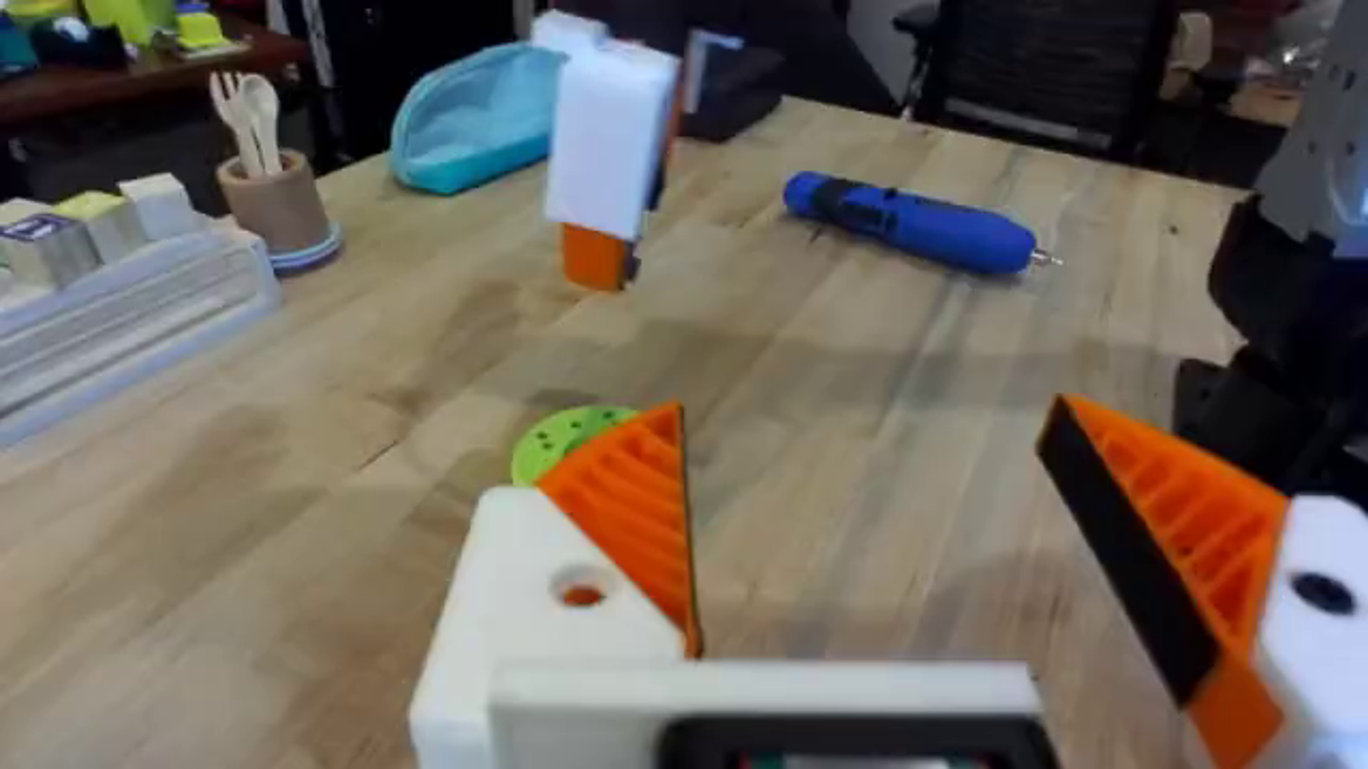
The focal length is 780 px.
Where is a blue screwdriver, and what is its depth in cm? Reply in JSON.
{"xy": [909, 221], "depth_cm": 61.2}
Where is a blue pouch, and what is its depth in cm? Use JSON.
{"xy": [475, 112], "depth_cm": 68.6}
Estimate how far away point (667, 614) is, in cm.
10.6
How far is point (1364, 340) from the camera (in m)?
0.312
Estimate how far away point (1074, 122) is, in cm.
156.8
